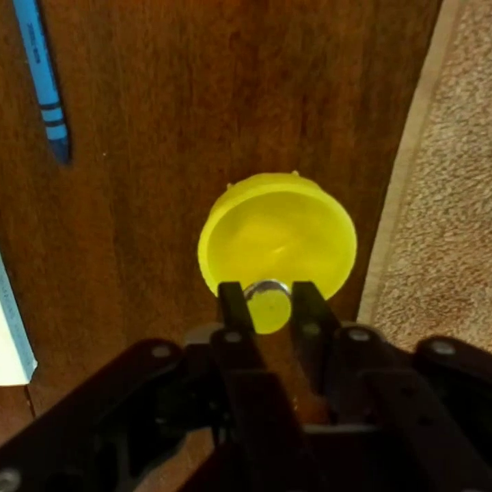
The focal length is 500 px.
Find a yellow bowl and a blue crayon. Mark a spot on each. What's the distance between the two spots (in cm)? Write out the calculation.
Yellow bowl: at (285, 233), depth ≈ 19.4 cm
Blue crayon: at (43, 82), depth ≈ 18.7 cm
Offset across the image ≈ 10.8 cm
Depth offset = 19.4 − 18.7 = 0.7 cm
Distance = √(offset across the image² + depth offset²) = √(10.8² + 0.7²) = 10.8 cm
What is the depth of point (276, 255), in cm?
19.8
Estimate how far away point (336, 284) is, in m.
0.191
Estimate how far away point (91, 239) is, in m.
0.229
